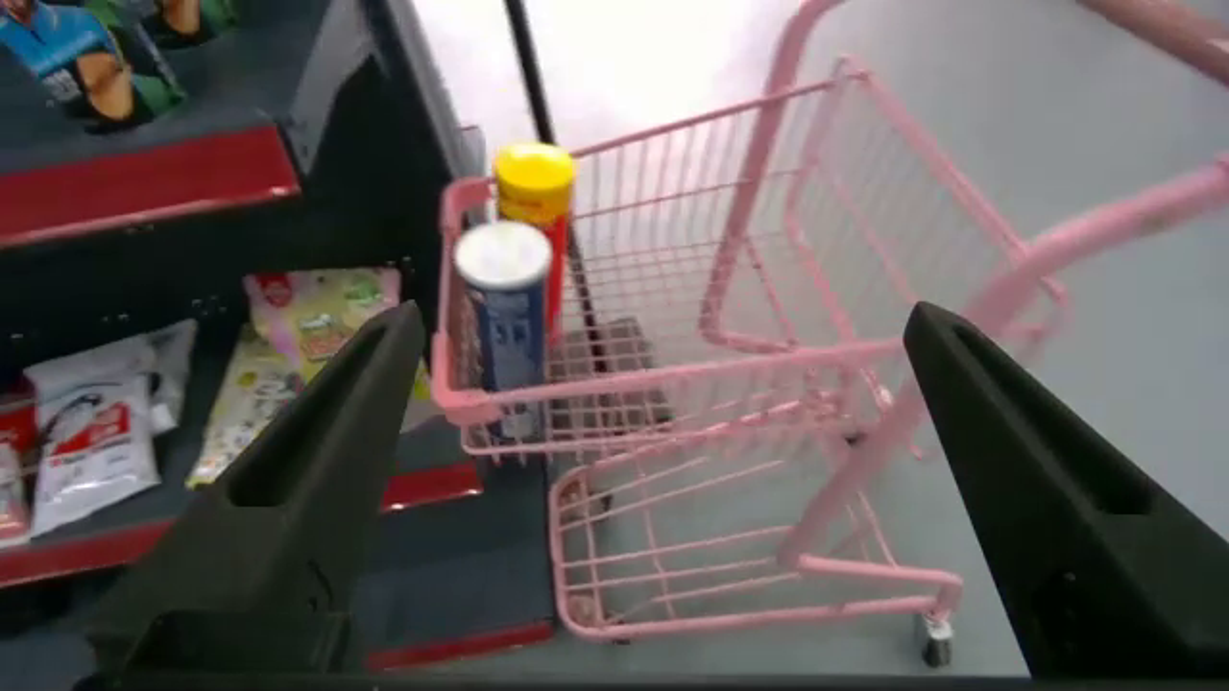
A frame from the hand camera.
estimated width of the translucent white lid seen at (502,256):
7 centimeters
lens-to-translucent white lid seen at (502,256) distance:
45 centimeters
